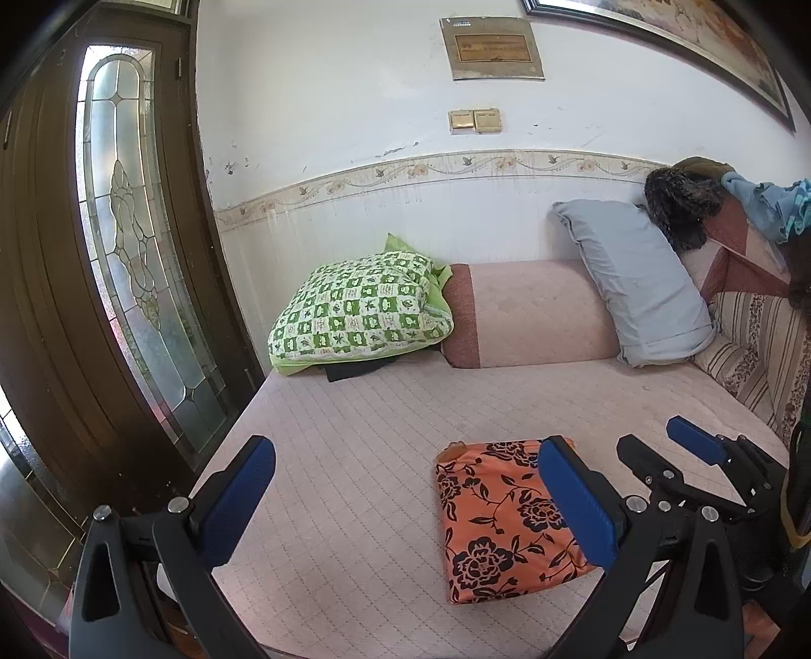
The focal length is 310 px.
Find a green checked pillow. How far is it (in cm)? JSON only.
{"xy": [378, 305], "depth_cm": 72.5}
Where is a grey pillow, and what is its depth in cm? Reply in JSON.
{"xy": [660, 314], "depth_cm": 60.7}
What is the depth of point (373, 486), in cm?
51.3
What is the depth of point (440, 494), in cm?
45.6
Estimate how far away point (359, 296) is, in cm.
74.7
